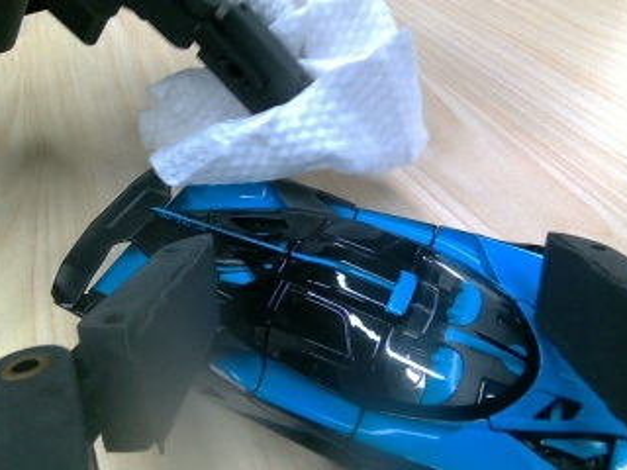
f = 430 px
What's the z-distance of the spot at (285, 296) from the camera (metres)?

0.099 m.

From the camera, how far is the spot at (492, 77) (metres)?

0.199 m.

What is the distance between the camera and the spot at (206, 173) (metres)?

0.128 m.

